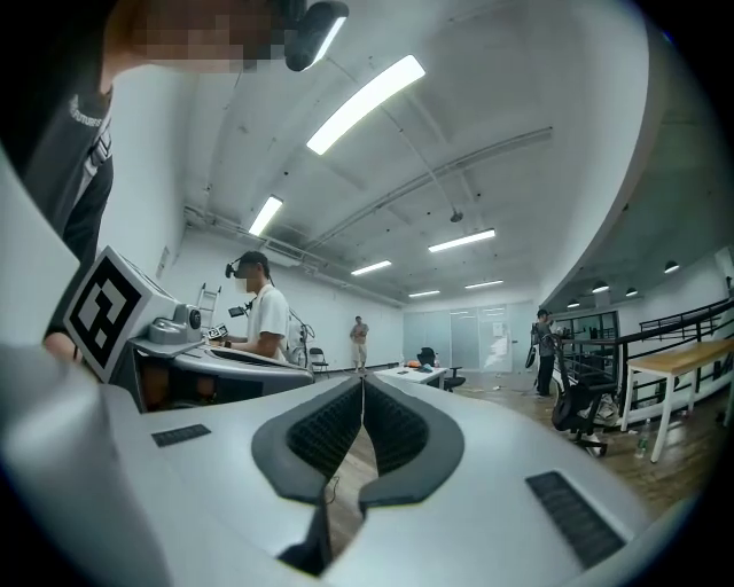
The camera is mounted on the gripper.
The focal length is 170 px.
What depth does the camera see the point at column 392, row 355 at? Answer: Depth: 7.38 m.
How far into the scene is the point at column 373, row 333, counting from the camera? Answer: I'd say 6.66 m.
What depth does the camera see the point at column 296, row 172 at? Answer: It's roughly 2.28 m from the lens.
What is the depth value of the point at column 348, row 161? Answer: The depth is 2.15 m.
